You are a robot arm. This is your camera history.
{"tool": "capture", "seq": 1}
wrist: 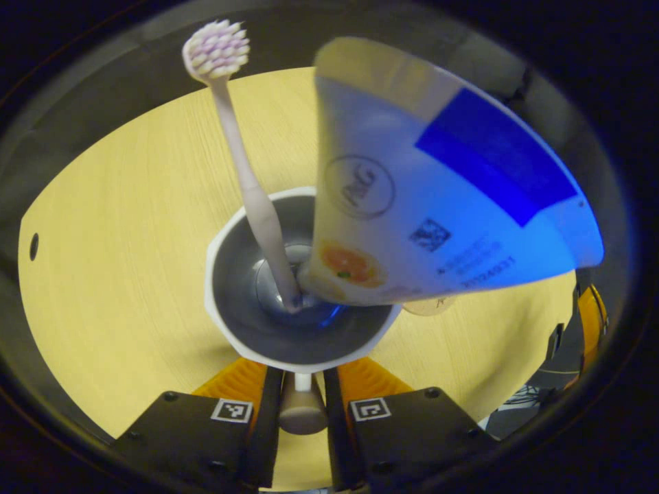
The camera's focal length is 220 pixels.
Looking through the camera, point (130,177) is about 175 mm away.
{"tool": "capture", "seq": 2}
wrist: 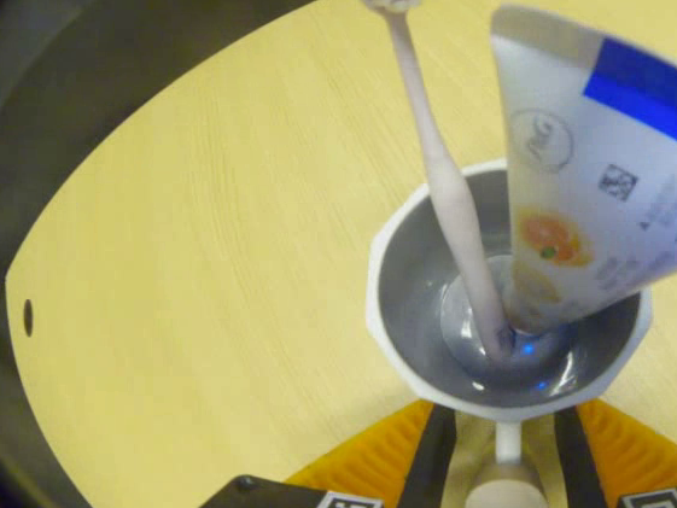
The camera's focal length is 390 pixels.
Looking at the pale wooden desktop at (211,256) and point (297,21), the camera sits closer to the pale wooden desktop at (211,256).
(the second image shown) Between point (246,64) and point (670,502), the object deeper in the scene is point (246,64).
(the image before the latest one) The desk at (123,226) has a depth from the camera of 161 mm.
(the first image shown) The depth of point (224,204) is 186 mm.
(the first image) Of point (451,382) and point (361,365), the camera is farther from point (451,382).
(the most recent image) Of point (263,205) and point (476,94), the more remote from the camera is point (263,205).
